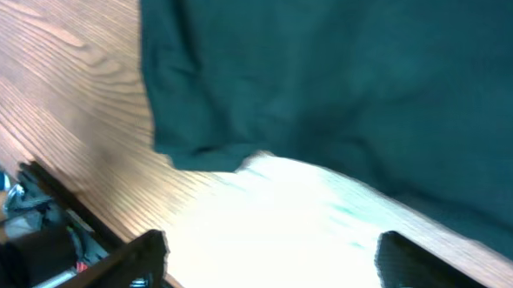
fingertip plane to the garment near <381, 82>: 5.5 in
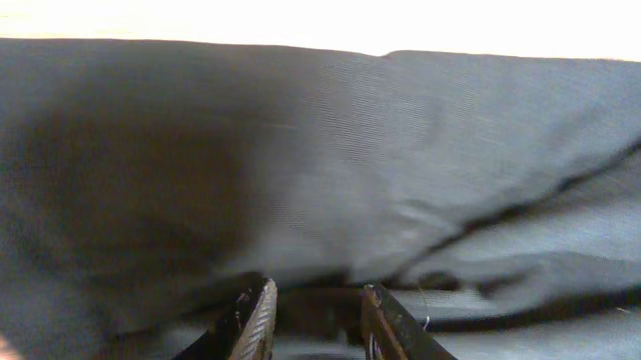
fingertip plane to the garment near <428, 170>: 1.8 in
